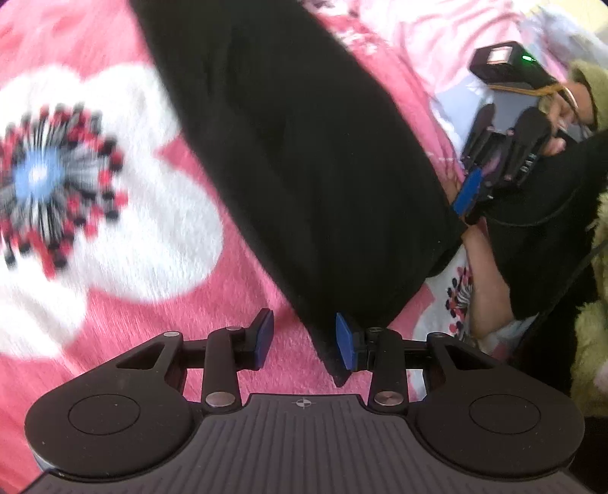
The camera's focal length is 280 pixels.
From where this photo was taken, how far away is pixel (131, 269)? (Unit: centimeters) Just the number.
13.2

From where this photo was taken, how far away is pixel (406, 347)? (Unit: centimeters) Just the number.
9.1

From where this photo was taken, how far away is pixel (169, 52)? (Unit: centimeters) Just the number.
17.8

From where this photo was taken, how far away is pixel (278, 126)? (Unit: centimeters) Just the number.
20.3

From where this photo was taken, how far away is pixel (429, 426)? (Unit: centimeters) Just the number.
4.9

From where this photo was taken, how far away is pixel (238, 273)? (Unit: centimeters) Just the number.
16.0

